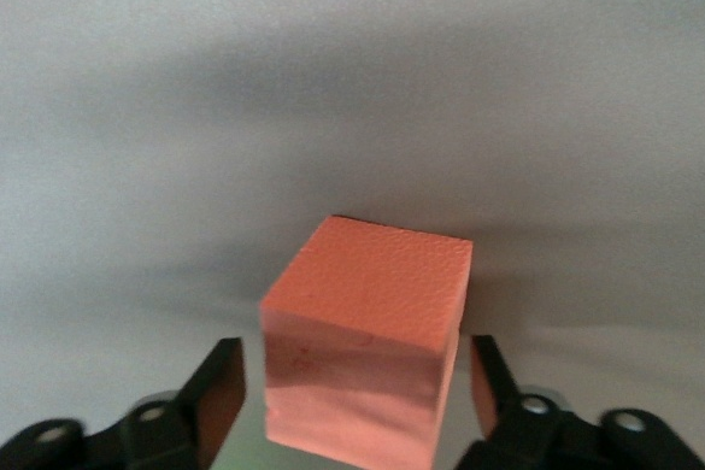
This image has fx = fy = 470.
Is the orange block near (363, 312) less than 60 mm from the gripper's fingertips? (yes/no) yes
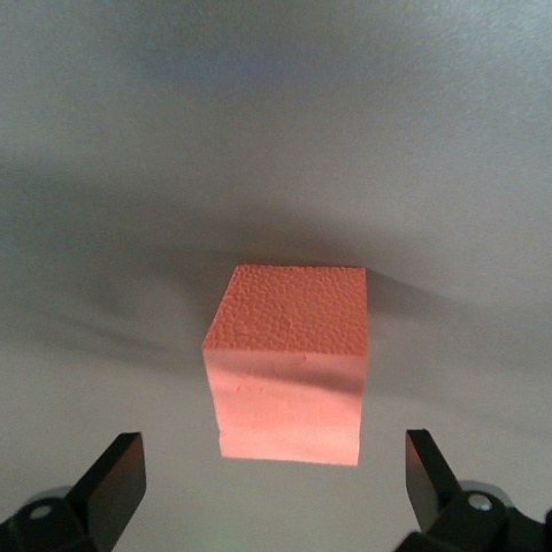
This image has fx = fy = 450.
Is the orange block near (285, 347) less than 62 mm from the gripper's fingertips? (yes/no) yes
